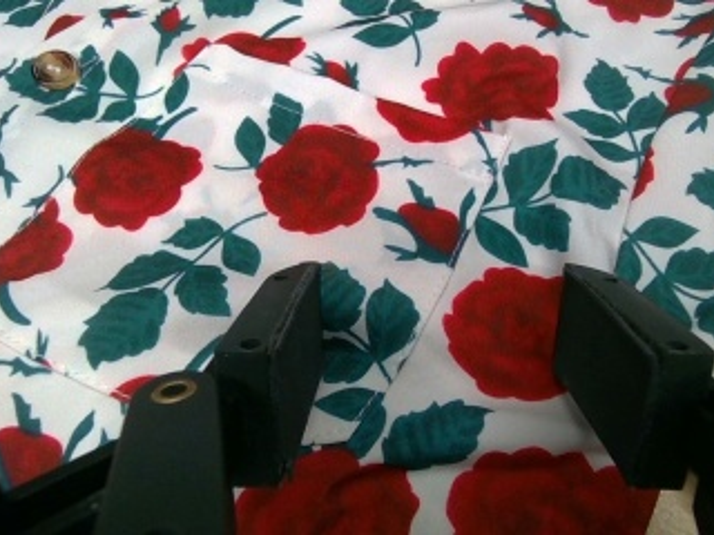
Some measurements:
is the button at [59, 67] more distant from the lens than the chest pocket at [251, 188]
yes
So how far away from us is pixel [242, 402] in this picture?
6.8 centimetres
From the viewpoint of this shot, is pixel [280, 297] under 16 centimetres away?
yes
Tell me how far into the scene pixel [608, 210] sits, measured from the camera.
11.7 centimetres
